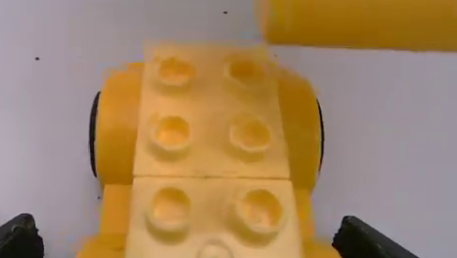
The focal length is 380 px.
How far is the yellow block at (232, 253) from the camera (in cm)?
6.9
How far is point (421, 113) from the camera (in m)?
0.133
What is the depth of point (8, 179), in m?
0.118
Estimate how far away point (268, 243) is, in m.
0.069
